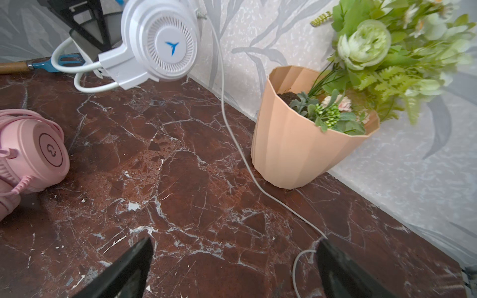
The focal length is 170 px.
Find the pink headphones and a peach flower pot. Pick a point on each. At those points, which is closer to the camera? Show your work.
Pink headphones: at (33, 154), depth: about 22.5 cm
Peach flower pot: at (295, 152), depth: about 27.6 cm
Depths: 22.5 < 27.6
Closer: pink headphones
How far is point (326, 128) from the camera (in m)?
0.227
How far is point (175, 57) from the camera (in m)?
0.221
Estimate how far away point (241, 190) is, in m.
0.353
